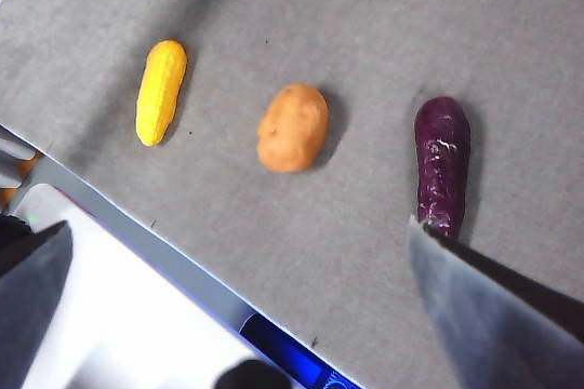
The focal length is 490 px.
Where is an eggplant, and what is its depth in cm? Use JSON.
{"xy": [443, 132], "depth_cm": 40.4}
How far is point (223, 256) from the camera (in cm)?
49.1
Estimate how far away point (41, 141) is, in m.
0.676
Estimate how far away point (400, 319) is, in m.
0.401
